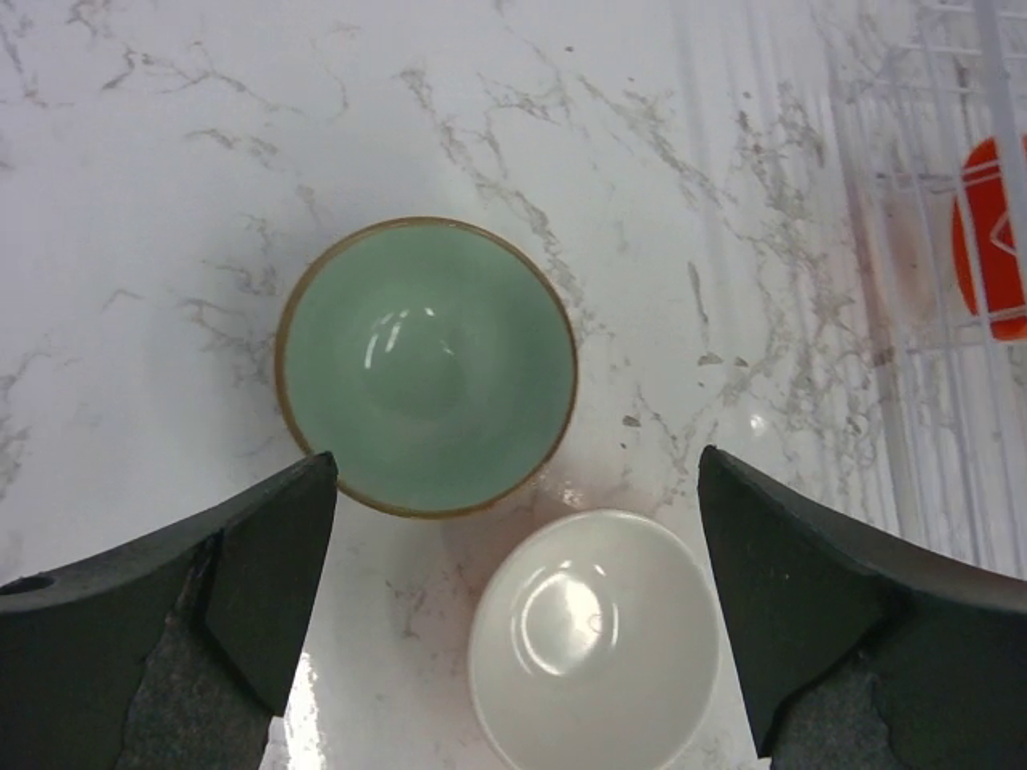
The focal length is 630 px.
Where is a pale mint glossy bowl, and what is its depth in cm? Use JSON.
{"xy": [426, 356], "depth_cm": 29.1}
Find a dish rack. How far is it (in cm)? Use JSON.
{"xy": [928, 81], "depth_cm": 43.6}
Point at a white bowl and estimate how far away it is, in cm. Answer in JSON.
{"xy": [594, 653], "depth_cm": 32.0}
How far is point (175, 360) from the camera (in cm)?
27.7
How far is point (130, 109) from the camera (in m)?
0.282
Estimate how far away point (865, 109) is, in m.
0.415
